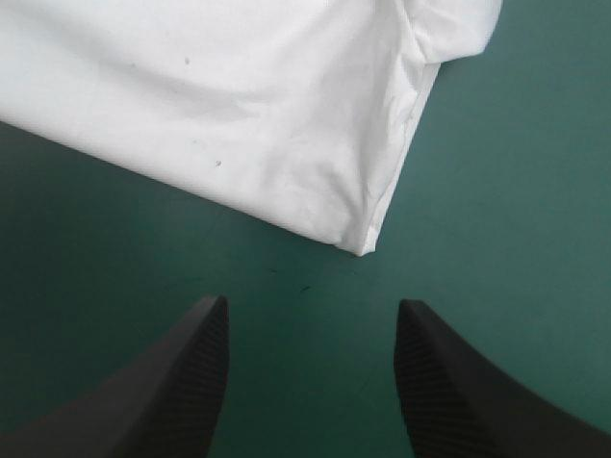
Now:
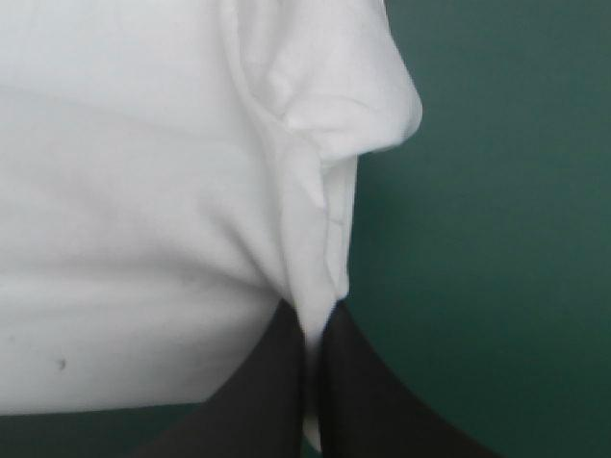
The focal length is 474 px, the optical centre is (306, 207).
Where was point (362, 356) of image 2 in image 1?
on the gripper
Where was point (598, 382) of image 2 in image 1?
[563, 408]
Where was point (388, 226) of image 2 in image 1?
[412, 222]
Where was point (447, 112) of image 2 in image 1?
[490, 130]
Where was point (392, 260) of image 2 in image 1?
[408, 255]
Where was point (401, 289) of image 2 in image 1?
[410, 284]
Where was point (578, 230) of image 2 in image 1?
[576, 264]
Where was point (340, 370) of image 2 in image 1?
on the gripper
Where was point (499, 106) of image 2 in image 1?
[535, 136]
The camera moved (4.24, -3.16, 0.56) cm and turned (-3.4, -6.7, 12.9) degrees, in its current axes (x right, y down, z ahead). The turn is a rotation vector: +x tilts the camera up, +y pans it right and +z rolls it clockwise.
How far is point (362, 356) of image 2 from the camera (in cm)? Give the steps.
In image 1: it moves with the camera, so can't triangulate
Depth ≈ 9.0 cm
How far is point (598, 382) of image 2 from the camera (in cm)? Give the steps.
In image 1: (563, 408)
Lens distortion: small
Corrected for the turn = (563, 408) rotated by (3.4, 6.7, -12.9) degrees = (672, 318)
Parallax in x = 672 - 598 = 74 px
Pixels from centre = 672 - 306 = 366 px
Depth = (focal length * move right - pixels from centre * move ahead) / parallax = (474 * 4.24 - 366 * 0.56) / 74 = (2009.76 - 204.96) / 74 = 1804.8 / 74 = 24.4 cm
